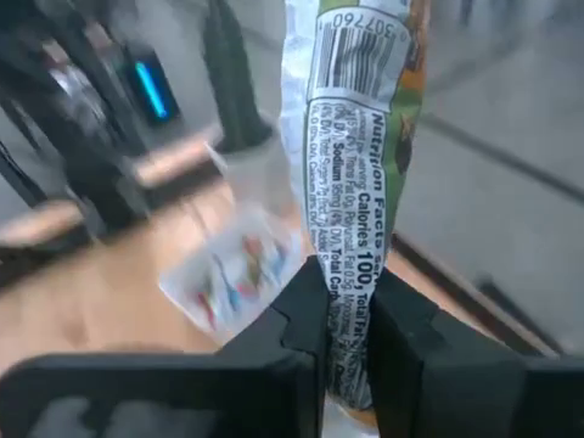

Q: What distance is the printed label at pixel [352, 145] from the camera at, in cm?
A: 8
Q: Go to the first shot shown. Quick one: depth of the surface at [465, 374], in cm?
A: 5
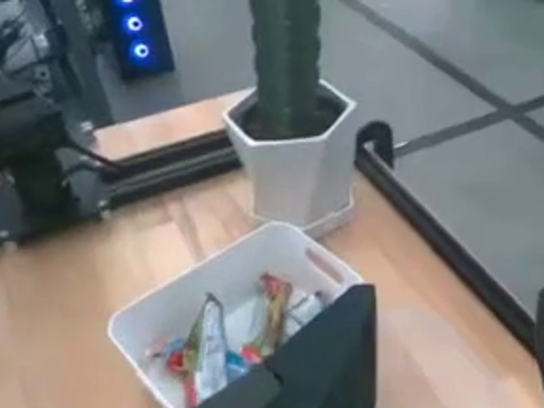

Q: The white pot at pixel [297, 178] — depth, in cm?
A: 66
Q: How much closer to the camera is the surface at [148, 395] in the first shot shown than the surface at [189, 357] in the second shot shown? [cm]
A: 53
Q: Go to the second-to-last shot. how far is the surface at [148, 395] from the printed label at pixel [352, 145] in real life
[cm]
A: 6
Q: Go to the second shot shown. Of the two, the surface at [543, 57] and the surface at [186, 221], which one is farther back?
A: surface at [543, 57]
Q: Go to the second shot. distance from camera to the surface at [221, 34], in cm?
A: 324
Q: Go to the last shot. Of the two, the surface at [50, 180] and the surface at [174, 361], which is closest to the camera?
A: surface at [174, 361]
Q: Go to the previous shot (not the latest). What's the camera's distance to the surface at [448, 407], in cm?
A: 5
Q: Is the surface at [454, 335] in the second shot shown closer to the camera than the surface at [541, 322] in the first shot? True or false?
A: true
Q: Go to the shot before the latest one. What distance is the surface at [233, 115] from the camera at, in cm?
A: 63
